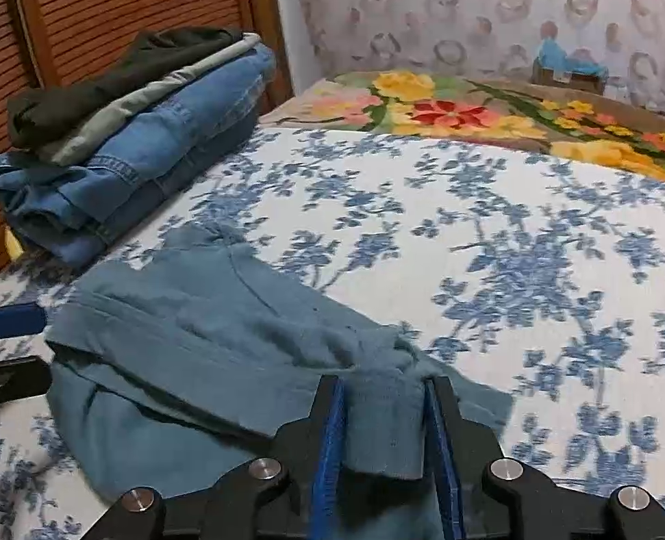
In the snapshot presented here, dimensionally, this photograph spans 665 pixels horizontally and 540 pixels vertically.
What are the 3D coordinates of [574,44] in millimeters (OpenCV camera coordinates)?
(1058, -1045, 1505)

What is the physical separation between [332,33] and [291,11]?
10.40 inches

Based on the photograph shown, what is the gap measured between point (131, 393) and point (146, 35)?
0.415m

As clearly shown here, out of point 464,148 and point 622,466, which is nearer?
point 622,466

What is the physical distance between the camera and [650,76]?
4.513 ft

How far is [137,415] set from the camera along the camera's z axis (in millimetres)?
170

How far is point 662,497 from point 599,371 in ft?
0.235

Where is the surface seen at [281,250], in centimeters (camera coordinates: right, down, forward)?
(-3.4, -1.3, 28.2)

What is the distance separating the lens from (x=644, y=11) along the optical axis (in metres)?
1.222

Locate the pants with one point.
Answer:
(224,335)

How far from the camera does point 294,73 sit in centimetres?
217.1

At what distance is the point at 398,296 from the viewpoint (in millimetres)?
234

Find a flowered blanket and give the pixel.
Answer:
[525, 117]

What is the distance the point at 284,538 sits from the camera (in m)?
0.062

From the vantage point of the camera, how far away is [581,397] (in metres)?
0.165

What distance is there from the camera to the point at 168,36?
40.4 centimetres

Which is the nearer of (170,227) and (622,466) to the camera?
(622,466)

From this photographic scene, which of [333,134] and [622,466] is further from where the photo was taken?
[333,134]

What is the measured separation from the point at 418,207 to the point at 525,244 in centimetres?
8.1
